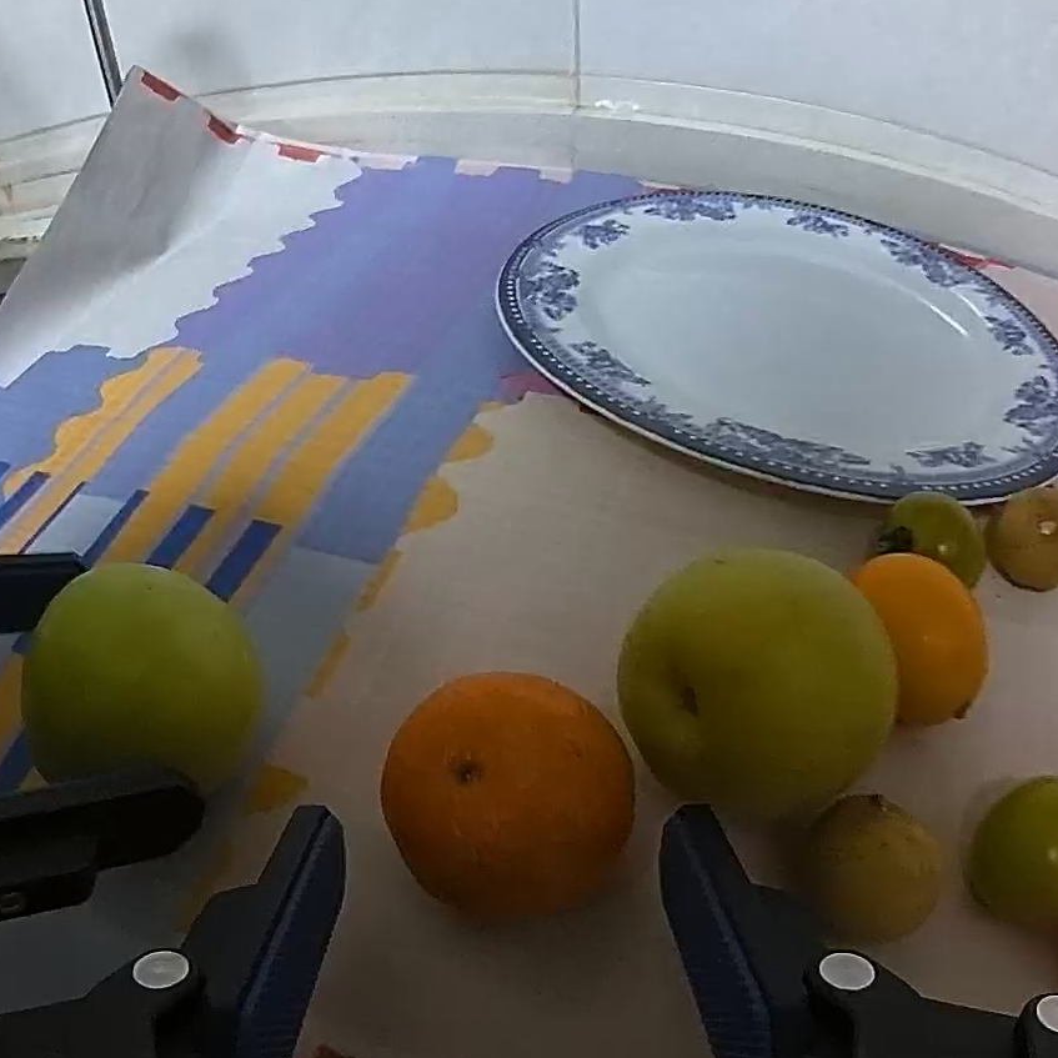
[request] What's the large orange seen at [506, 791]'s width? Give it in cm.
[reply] Probably around 4.0 cm.
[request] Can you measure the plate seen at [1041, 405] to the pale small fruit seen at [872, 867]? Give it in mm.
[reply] About 193 mm.
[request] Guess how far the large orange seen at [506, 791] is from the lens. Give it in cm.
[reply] Maybe 11.2 cm.
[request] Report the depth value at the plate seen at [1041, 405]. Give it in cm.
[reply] The plate seen at [1041, 405] sits about 20.9 cm away.
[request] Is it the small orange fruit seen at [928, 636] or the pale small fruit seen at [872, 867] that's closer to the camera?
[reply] I'd say the pale small fruit.
